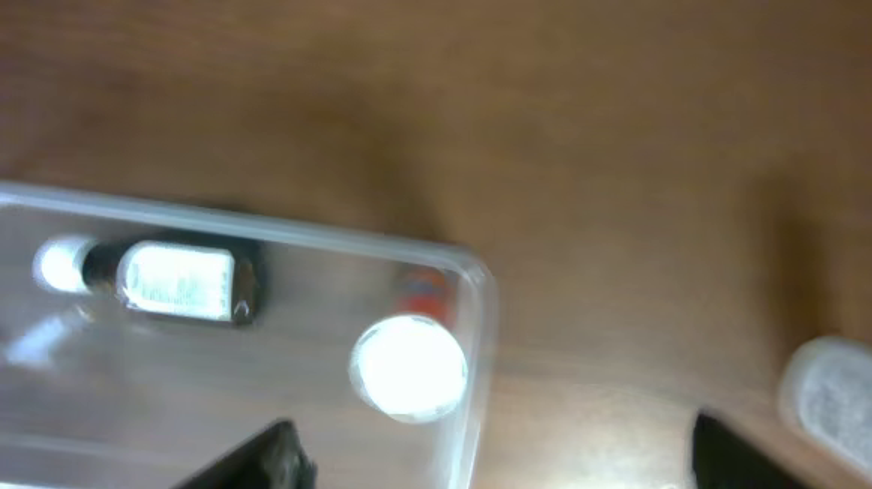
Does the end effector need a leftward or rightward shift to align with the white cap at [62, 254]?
My answer: left.
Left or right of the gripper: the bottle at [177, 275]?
I'd say left.
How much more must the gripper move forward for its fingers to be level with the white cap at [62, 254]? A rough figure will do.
Something like 17 cm.
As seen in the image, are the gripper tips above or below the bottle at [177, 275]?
In the image, the gripper tips are below the bottle at [177, 275].
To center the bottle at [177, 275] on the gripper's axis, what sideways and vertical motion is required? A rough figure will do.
The in-plane displacement from the gripper axis to the bottle at [177, 275] amounts to 16 cm to the left and 4 cm down.
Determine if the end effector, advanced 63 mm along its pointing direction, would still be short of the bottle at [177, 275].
Yes
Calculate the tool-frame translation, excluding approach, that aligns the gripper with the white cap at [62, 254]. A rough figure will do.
It's 22 cm to the left and 3 cm down in the gripper's frame.
